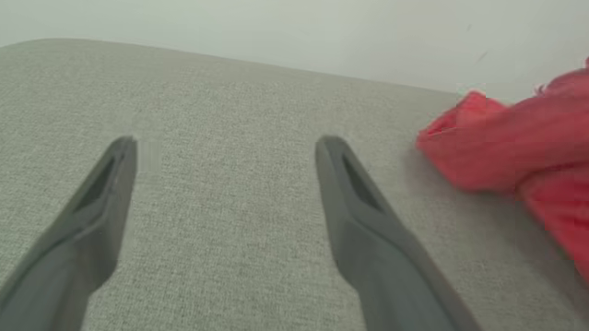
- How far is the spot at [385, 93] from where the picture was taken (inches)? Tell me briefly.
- It's 17.5 inches away.
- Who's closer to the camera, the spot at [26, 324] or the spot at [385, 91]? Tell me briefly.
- Pretty sure it's the spot at [26, 324].
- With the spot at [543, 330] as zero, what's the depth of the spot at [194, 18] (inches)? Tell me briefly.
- The spot at [194, 18] sits 14.6 inches further back.
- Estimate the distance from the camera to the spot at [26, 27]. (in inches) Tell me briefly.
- About 23.9 inches from the camera.
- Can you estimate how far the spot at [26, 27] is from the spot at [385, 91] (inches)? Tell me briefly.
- About 21.1 inches apart.
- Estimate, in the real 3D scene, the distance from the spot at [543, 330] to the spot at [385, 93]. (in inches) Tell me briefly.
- approx 10.0 inches
